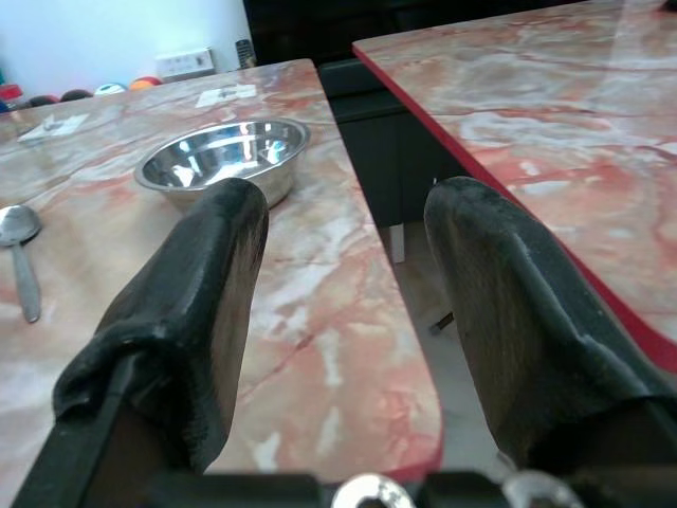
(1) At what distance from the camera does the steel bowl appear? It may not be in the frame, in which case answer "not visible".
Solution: 39.5 cm
